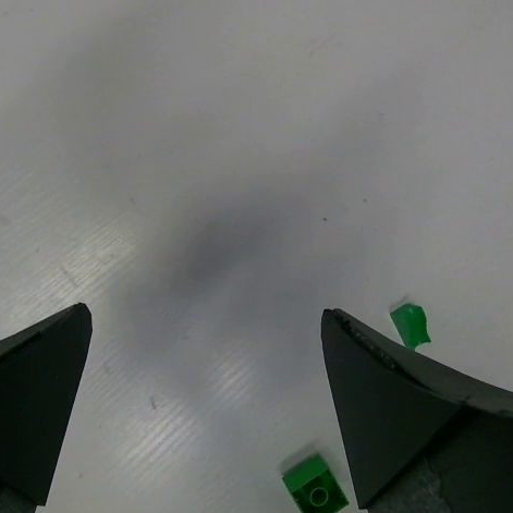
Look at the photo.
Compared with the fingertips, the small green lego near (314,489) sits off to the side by 6.8 centimetres right.
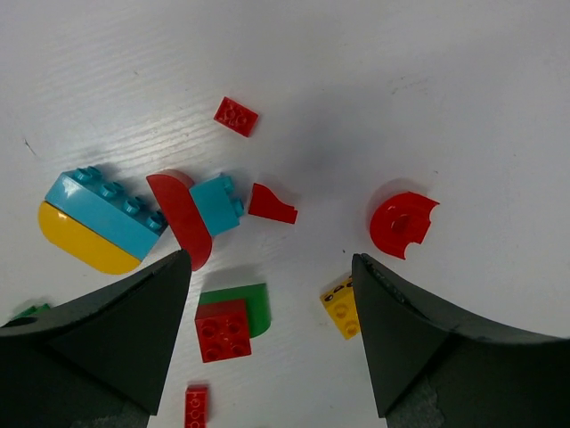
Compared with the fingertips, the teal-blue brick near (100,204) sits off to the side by 10.0 centimetres left.
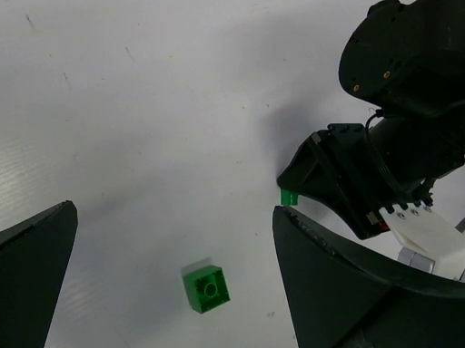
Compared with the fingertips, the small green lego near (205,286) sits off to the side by 2.1 centimetres right.
